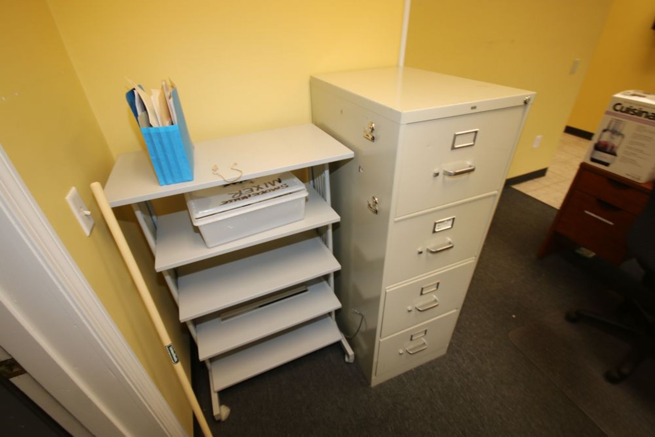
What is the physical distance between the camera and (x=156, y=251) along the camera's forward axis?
1.00 metres

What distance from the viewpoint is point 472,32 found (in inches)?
74.0

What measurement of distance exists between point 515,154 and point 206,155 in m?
2.71

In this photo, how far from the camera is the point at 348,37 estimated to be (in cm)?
125

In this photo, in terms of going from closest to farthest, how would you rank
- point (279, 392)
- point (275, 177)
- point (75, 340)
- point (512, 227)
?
point (75, 340) → point (275, 177) → point (279, 392) → point (512, 227)

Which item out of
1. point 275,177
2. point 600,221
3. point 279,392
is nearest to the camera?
point 275,177

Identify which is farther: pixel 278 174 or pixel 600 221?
pixel 600 221

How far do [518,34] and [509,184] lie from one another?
1.31m

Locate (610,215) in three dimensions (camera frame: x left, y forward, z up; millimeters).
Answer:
(-1510, 1627, 15)

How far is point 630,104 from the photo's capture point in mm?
1449

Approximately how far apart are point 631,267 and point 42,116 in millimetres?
2950

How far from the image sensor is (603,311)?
1705 millimetres

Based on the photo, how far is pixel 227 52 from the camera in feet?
3.59

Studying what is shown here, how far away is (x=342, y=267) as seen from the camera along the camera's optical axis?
143 cm

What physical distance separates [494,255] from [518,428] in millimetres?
1133

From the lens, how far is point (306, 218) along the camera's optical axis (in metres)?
1.14

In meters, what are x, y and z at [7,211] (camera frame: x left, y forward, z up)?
(0.52, 0.49, 0.01)

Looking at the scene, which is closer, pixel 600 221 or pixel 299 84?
pixel 299 84

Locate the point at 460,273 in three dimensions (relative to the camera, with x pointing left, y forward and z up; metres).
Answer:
(-0.54, 1.24, -0.22)

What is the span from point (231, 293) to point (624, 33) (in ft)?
14.9

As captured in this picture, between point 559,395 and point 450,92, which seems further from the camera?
point 559,395

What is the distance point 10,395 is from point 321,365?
3.75 feet

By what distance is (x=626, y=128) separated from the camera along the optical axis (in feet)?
4.83
